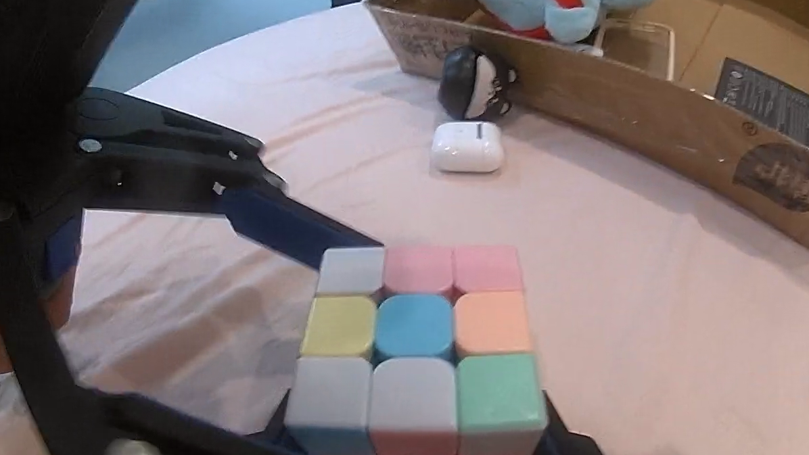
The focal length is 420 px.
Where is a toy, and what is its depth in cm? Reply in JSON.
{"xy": [444, 411], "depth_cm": 7.9}
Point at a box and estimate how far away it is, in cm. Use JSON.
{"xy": [715, 17], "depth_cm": 29.1}
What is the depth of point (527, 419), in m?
0.077
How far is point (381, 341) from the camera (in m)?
0.092
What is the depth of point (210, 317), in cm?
17.9
